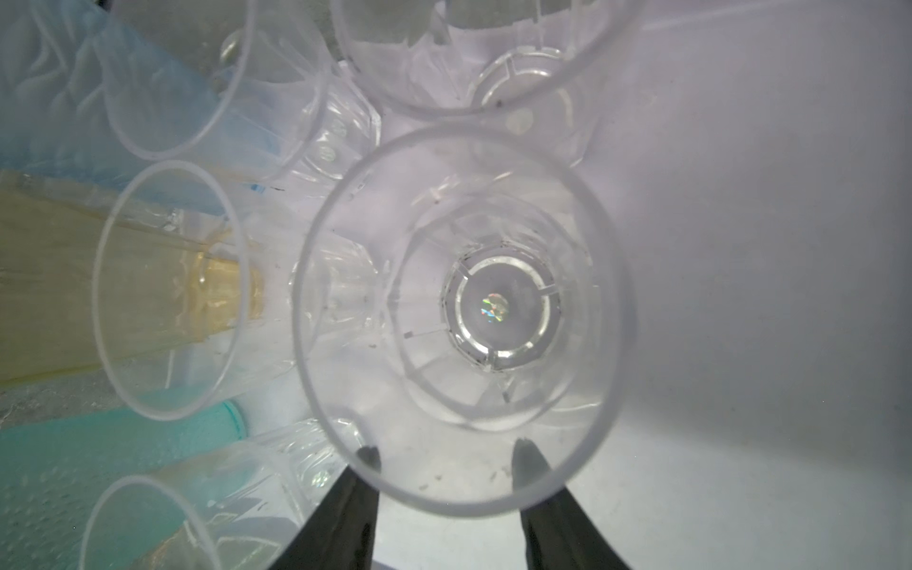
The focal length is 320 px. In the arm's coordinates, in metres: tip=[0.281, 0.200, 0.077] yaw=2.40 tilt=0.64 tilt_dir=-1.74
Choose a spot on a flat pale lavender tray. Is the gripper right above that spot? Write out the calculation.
Flat pale lavender tray: at (740, 296)
Where the gripper would land: (499, 403)
Offset right in the image ≈ 0.096 m
Offset up in the image ≈ 0.048 m
Image right, in the arm's axes = (cos(yaw), sin(yaw)) = (cos(2.40), sin(2.40)) = (-0.737, 0.675)
Image up, in the arm's axes = (-sin(yaw), cos(yaw)) = (-0.675, -0.737)
Move = offset right * image right + offset up * image up = 0.096 * (-0.737, 0.675) + 0.048 * (-0.675, -0.737) = (-0.103, 0.029) m
New position = tip + move = (0.281, 0.200) + (-0.103, 0.029) = (0.178, 0.229) m
Length of the move = sqrt((-0.103)^2 + 0.029^2) = 0.107 m
Lined up (within 0.02 m)? 0.107 >= 0.02, so no
